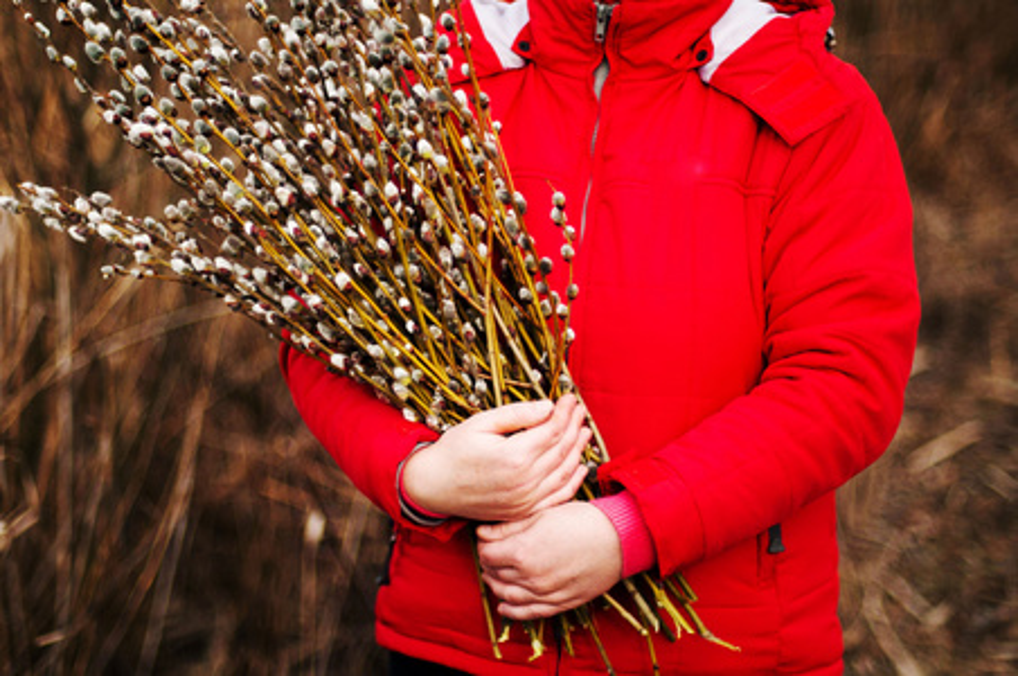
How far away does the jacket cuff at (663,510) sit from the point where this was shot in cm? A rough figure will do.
109
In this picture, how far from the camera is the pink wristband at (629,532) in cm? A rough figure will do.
110
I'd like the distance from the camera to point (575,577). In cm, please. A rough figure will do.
109
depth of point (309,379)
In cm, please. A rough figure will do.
128
